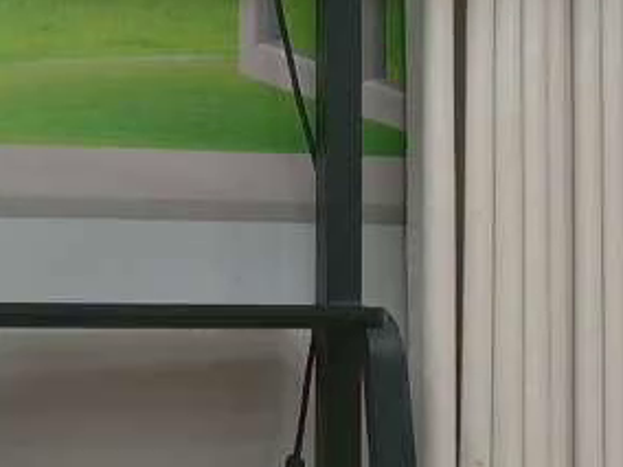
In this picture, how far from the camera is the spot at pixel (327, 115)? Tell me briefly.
Looks like 96.5 cm.
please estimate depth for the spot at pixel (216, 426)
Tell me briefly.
I'd say 100.7 cm.
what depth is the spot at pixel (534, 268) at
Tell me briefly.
Looks like 97.4 cm.
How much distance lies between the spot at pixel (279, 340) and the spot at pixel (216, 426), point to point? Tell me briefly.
Just about 12.8 cm.
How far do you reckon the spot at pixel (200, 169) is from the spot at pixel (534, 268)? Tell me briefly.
About 39.2 cm, straight-line.
